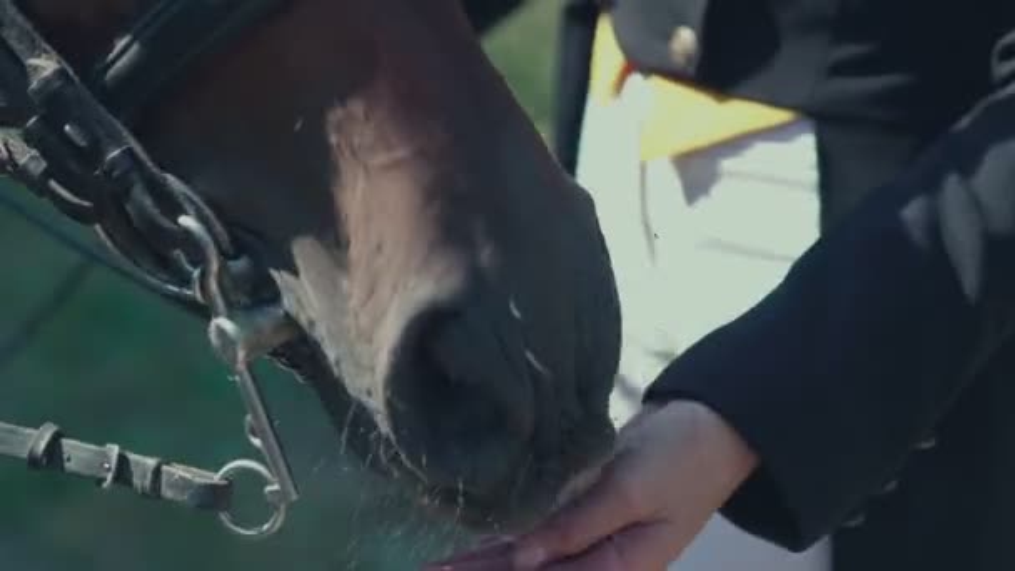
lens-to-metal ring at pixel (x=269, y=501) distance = 1.31 meters.
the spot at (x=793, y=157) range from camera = 1.46 meters.
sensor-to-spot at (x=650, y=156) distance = 1.50 meters.
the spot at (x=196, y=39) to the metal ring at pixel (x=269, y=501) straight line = 0.20 meters.
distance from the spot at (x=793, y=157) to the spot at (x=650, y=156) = 0.08 meters.
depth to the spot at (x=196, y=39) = 1.28 meters.
